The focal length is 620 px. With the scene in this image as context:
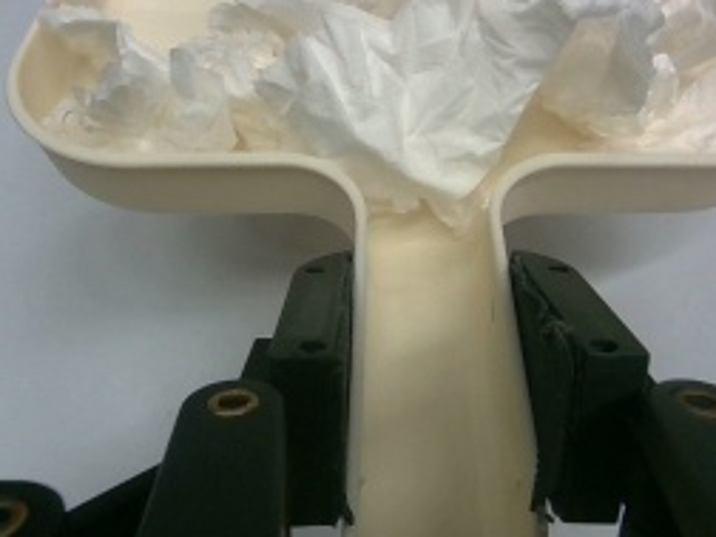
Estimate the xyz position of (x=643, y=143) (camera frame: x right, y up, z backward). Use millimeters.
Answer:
(62, 27, -132)

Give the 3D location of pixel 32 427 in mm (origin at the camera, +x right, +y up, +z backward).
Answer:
(-91, -44, -172)

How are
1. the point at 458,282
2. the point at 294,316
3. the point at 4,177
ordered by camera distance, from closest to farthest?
the point at 294,316, the point at 458,282, the point at 4,177

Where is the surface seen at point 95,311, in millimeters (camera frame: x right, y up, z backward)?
(-81, -13, -192)

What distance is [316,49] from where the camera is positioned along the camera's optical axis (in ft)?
0.381

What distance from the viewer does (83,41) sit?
5.43 inches

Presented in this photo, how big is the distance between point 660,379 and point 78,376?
0.164 m

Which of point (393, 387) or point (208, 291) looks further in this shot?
point (208, 291)

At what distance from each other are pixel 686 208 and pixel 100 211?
182 millimetres

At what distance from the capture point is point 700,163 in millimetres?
104

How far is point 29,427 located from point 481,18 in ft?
0.515

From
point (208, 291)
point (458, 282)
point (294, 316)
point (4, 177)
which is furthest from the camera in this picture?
point (4, 177)

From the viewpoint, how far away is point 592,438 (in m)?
0.071

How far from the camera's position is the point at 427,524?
0.289ft

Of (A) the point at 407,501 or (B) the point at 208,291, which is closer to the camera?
(A) the point at 407,501

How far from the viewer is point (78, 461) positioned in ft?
0.541

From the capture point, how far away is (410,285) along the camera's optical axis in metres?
0.109

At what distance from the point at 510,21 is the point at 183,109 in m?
0.067

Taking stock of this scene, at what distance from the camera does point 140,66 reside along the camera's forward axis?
0.126 m

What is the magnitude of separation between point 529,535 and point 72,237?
0.182 meters

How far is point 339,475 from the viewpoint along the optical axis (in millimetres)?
75

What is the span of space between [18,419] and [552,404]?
15.7 centimetres
